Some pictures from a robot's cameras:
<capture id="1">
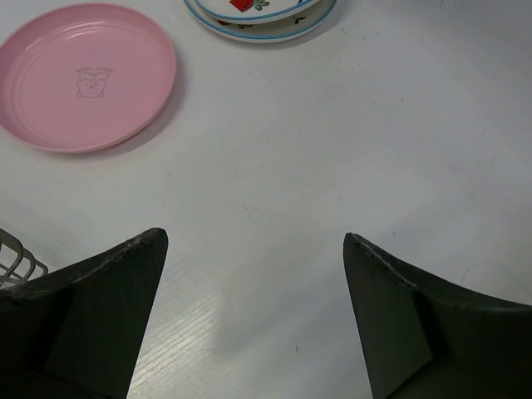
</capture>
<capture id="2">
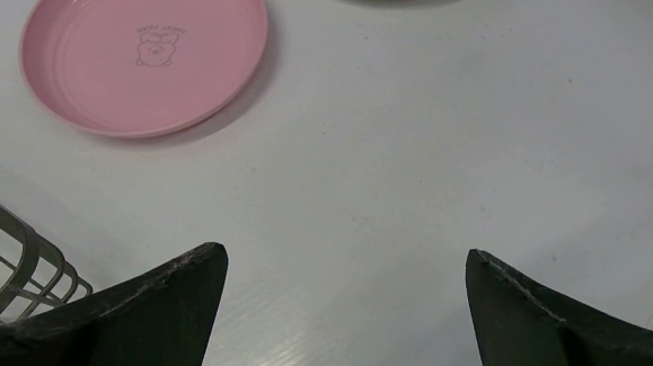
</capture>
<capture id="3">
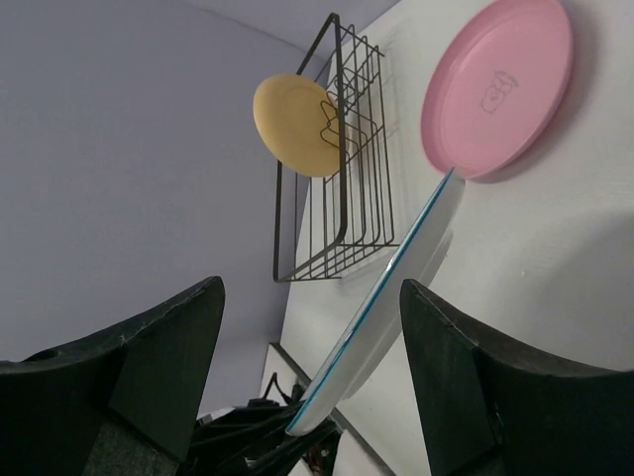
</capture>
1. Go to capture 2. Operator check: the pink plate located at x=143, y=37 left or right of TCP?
Left.
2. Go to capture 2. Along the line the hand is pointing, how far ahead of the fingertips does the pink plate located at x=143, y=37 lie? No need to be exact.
274 mm.
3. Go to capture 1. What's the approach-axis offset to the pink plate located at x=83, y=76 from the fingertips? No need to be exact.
264 mm.
